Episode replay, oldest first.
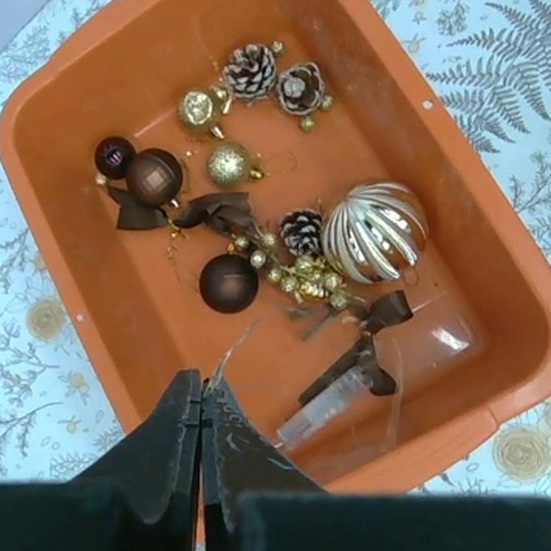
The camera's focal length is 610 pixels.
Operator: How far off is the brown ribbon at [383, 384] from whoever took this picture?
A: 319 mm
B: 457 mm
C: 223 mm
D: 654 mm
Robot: B
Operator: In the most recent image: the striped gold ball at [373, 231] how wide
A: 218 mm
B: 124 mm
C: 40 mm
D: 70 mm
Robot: D
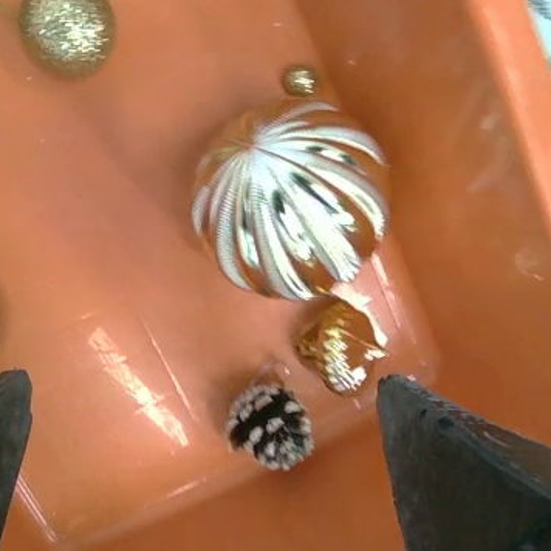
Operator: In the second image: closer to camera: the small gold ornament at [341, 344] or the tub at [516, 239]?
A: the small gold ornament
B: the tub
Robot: B
